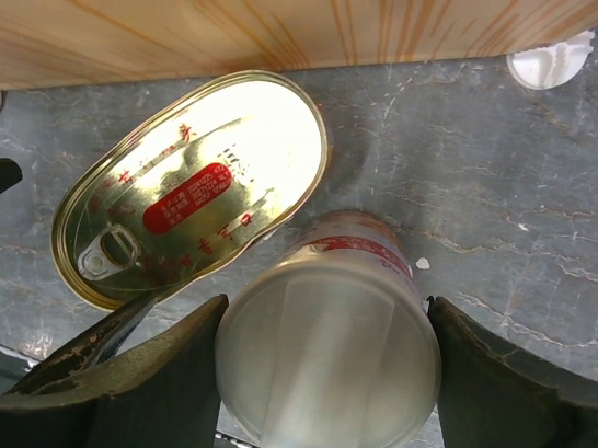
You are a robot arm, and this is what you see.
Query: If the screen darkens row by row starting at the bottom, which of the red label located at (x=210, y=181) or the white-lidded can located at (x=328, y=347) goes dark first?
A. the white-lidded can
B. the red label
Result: A
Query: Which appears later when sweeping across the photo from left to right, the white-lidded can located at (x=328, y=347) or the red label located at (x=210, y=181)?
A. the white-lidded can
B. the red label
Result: A
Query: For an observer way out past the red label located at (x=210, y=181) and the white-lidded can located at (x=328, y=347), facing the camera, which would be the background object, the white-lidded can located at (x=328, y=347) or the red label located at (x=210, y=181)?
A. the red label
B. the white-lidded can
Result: B
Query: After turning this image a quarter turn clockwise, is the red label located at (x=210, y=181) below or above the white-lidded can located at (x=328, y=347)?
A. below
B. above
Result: B
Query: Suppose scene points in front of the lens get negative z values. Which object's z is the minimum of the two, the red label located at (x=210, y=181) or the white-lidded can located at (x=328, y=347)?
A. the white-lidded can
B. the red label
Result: B
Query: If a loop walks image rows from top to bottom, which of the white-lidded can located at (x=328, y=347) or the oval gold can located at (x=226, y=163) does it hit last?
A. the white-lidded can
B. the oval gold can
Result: A
